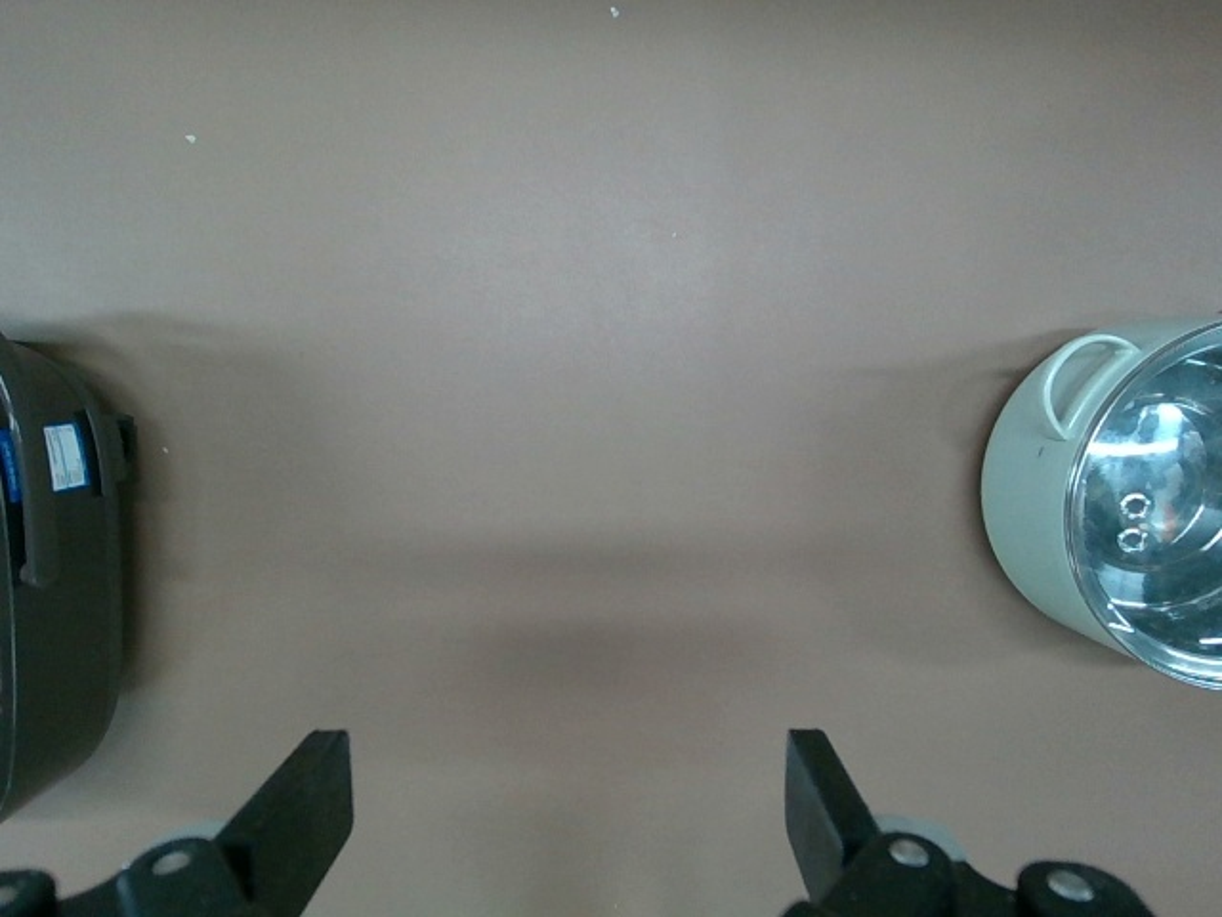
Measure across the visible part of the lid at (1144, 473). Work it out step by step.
Physical size ≈ 19.3 cm
Endpoints: (1144, 362), (1144, 660)
Apparent size = 660 − 362 = 298 px
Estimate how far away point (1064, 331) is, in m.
0.579
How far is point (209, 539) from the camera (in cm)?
60.5
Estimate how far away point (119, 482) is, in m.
0.600
